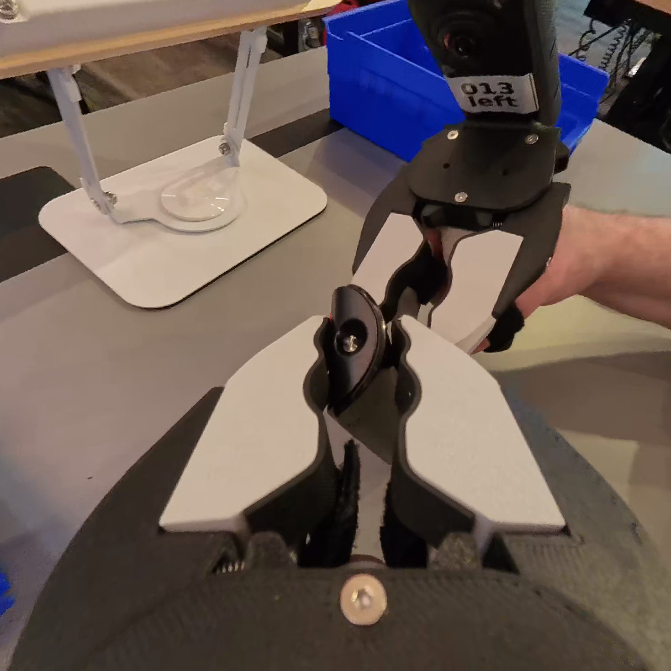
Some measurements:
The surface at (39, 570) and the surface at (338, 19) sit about fifty-five centimetres from each other.
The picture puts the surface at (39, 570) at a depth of twenty-one centimetres.
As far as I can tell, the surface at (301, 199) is forty centimetres from the camera.
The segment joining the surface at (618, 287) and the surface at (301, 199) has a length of thirty centimetres.
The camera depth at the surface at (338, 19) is forty-three centimetres.
